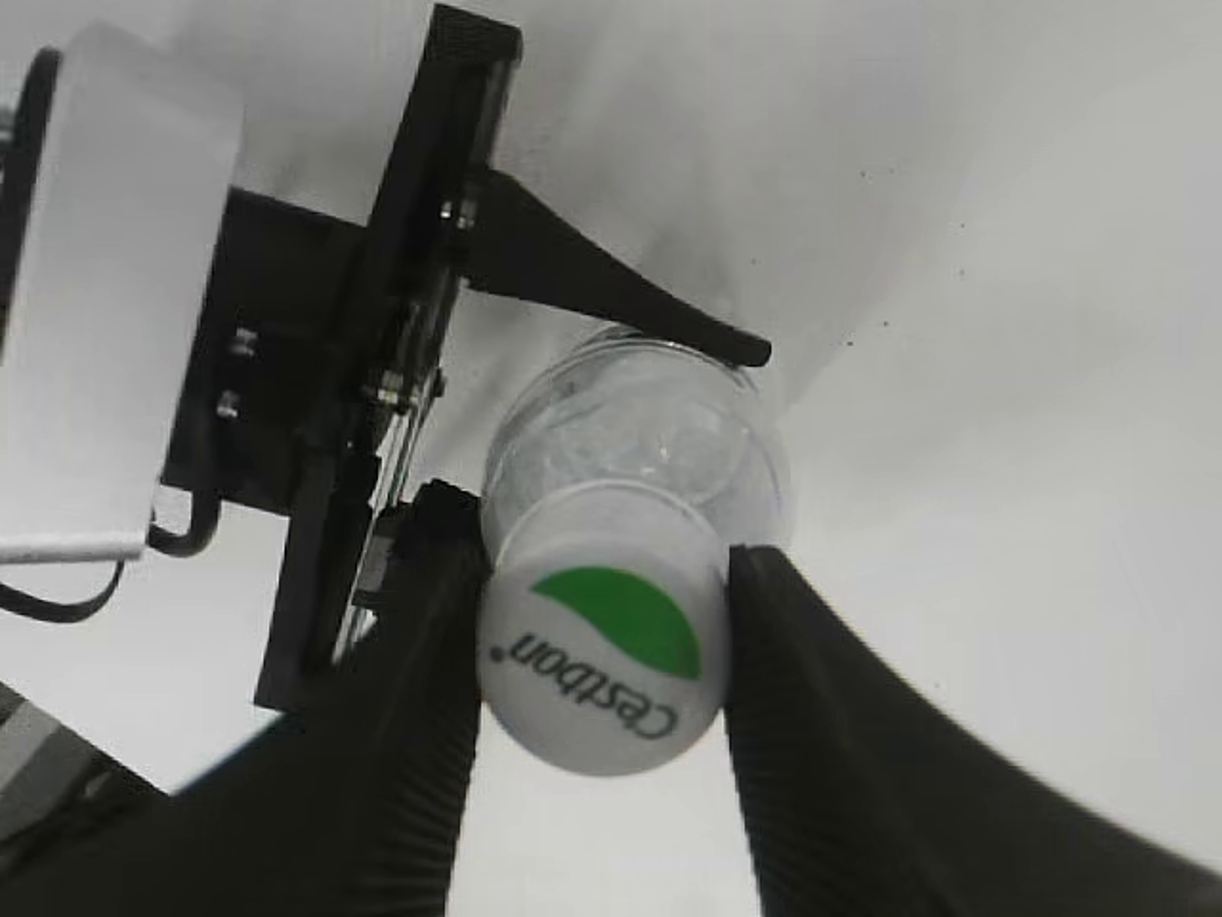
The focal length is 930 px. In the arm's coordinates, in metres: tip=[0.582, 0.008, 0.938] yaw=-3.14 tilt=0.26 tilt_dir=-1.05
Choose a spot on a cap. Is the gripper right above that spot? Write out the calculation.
Cap: at (604, 652)
Going straight down, the gripper lands at: (606, 619)
Offset right in the image: about 0.002 m
Offset up in the image: about 0.001 m
Image right, in the arm's axes = (cos(yaw), sin(yaw)) = (cos(-3.14), sin(-3.14)) = (-1.000, -0.002)
Image up, in the arm's axes = (-sin(yaw), cos(yaw)) = (0.002, -1.000)
Move = offset right * image right + offset up * image up = 0.002 * (-1.000, -0.002) + 0.001 * (0.002, -1.000) = (-0.002, -0.001) m
New position = tip + move = (0.582, 0.008) + (-0.002, -0.001) = (0.580, 0.007) m
Distance to move = sqrt((-0.002)^2 + (-0.001)^2) = 0.002 m
Lined up (within 0.02 m)? 0.002 < 0.02, so yes
